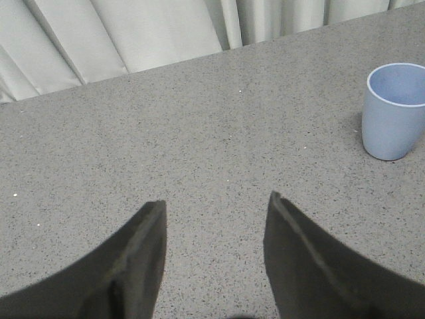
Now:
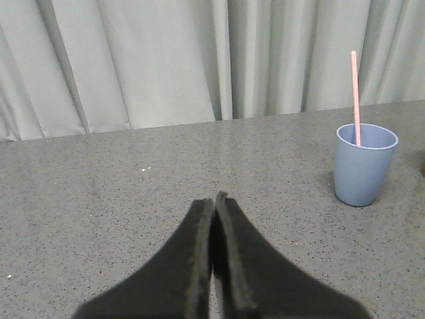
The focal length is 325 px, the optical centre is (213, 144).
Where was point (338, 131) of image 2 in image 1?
[369, 79]
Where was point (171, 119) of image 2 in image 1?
[172, 57]
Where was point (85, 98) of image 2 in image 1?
[70, 48]
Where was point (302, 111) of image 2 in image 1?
[325, 24]
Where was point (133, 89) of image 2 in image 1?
[122, 27]
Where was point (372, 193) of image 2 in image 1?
[407, 148]
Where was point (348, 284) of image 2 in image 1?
hidden
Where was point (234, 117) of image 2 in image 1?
[244, 44]
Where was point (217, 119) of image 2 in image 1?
[224, 48]
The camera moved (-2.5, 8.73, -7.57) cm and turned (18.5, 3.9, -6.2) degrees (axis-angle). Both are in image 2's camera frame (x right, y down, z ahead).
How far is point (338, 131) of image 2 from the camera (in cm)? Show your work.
Same point in image 1: (369, 79)
Lens distortion: small
Corrected for the turn = (369, 79) rotated by (-18.5, -3.9, 6.2) degrees = (342, 201)
Shift in y = 201 − 131 = 70 px
Pixels from centre = 201 − 144 = 57 px
Depth = (focal length × move down − pixels from centre × move ahead) / shift = (325 × 8.73 − 57 × (-7.57)) / 70 = (2837.25 − (-431.49)) / 70 = 3268.74 / 70 = 46.7 cm
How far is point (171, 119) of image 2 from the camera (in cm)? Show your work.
Same point in image 1: (172, 57)
Lens distortion: small
Corrected for the turn = (172, 57) rotated by (-18.5, -3.9, 6.2) degrees = (155, 158)
Shift in y = 158 − 119 = 39 px
Pixels from centre = 158 − 144 = 14 px
Depth = (focal length × move down − pixels from centre × move ahead) / shift = (325 × 8.73 − 14 × (-7.57)) / 39 = (2837.25 − (-105.98)) / 39 = 2943.23 / 39 = 75.5 cm
